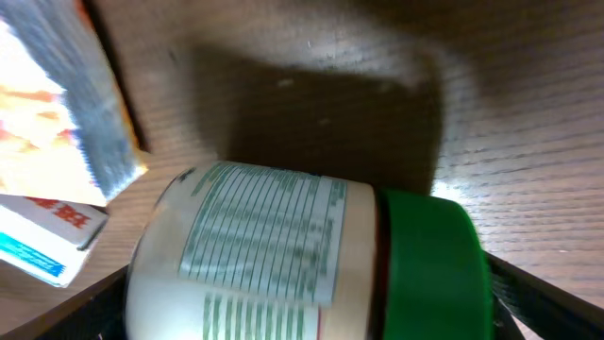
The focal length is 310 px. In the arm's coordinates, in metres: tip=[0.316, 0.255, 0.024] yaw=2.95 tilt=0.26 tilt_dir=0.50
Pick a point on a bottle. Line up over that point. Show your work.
Bottle: pixel (264, 255)
Where the gripper would land: (318, 203)
Error right in the image ≈ -0.005 m
Error up in the image ≈ 0.027 m, ignoring height (the point only appears below the landing spot because of the viewpoint)
Image right, in the arm's axes = (cos(yaw), sin(yaw)) = (cos(2.95), sin(2.95)) = (-0.982, 0.190)
Image up, in the arm's axes = (-sin(yaw), cos(yaw)) = (-0.190, -0.982)
Move = error right × image right + error up × image up = -0.005 × (-0.982, 0.190) + 0.027 × (-0.190, -0.982) = (0.000, -0.027) m
Target = tip + move = (0.316, 0.255) + (0.000, -0.027) = (0.316, 0.228) m
Length of the move = √(0.000² + (-0.027)²) = 0.027 m
Lined up before moving (within 0.02 m)? 0.027 ≥ 0.02, so no
